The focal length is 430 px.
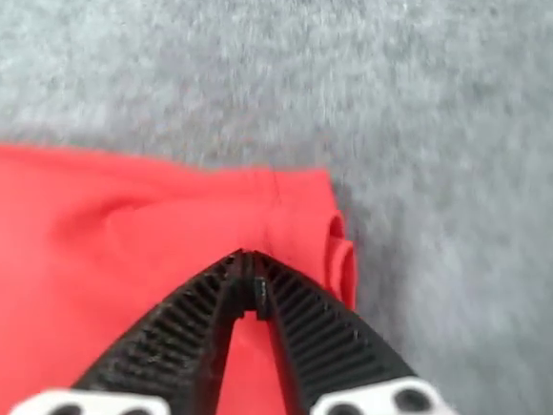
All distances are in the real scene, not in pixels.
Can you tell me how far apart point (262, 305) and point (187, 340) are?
30 mm

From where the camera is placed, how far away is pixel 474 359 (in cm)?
16.9

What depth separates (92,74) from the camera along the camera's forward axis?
0.17 meters

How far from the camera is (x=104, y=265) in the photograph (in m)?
0.16

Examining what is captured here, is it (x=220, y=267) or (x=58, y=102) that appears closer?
(x=220, y=267)

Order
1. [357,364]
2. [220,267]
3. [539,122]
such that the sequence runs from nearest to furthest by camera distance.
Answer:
1. [357,364]
2. [220,267]
3. [539,122]

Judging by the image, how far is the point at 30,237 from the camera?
0.522ft

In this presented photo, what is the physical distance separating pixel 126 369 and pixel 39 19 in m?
0.15

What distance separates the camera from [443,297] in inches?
6.58

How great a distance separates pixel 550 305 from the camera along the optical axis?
0.536 ft

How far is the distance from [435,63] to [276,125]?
2.40 inches

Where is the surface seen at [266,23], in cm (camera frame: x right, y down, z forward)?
(-0.4, -6.8, 15.9)

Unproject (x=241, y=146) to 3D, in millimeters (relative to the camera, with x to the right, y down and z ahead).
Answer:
(-13, -24, 167)

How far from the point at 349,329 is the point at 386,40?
0.11 metres

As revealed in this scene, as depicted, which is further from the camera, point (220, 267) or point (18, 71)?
point (18, 71)

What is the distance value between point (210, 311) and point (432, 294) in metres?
0.10

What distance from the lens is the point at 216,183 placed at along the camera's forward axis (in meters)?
0.16

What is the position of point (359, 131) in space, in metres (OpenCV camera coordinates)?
(0.031, -0.029, 0.162)

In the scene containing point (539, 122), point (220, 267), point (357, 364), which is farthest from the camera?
point (539, 122)

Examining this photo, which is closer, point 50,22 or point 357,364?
point 357,364

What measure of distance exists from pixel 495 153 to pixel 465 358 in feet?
0.26

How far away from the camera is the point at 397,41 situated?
15.6cm

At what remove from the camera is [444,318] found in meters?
0.17
